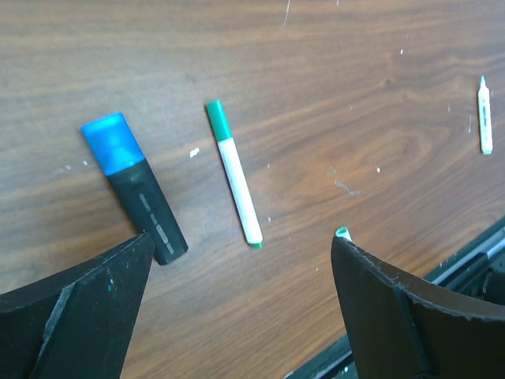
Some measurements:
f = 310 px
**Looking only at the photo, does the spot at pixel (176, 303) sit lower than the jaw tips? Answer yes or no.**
yes

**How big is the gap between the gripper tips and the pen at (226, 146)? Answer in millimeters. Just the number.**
106

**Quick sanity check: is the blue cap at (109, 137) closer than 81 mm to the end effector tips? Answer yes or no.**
no

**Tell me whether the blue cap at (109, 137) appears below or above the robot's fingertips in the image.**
above

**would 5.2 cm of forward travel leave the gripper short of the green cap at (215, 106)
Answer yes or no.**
yes

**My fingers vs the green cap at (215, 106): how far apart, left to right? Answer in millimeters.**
left: 23

